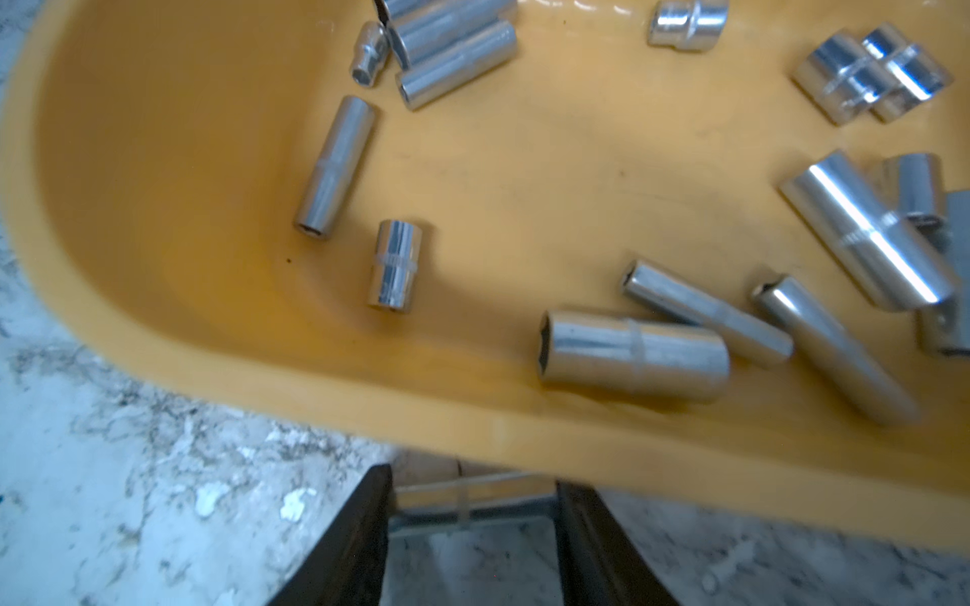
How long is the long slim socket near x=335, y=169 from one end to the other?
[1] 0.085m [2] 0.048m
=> [2]
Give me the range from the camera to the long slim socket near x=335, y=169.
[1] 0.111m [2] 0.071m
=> [1]
